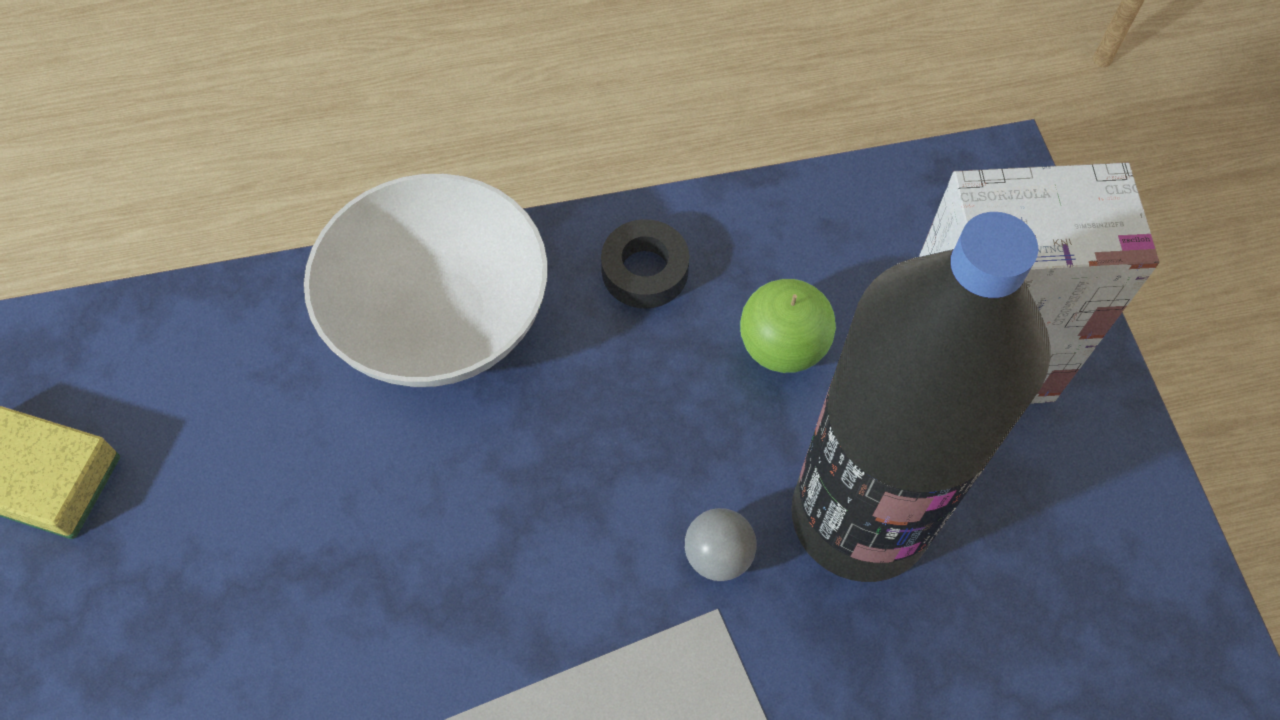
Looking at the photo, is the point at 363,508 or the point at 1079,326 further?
the point at 363,508

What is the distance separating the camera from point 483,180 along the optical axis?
1.661 meters

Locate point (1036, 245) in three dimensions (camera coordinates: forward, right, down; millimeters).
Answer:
(457, 154, -44)

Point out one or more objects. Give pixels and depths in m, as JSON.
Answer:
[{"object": "ball", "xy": [720, 544], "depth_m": 0.682}]

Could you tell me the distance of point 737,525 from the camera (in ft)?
2.259

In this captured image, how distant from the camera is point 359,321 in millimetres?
781

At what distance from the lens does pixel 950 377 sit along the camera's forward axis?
49.3 cm

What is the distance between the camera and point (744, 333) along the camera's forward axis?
0.754 m

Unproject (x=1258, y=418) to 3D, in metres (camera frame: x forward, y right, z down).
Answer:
(1.499, 0.786, 0.074)

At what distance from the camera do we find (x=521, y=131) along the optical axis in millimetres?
1700

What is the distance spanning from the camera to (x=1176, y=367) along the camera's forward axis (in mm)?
1531

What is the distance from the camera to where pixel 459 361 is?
774 mm

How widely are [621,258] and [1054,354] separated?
0.930 ft

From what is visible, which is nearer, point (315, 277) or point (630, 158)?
point (315, 277)

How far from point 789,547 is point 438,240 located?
315 mm

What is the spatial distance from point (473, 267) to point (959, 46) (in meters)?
1.206

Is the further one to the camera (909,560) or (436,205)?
(436,205)

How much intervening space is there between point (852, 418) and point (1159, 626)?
0.288 meters
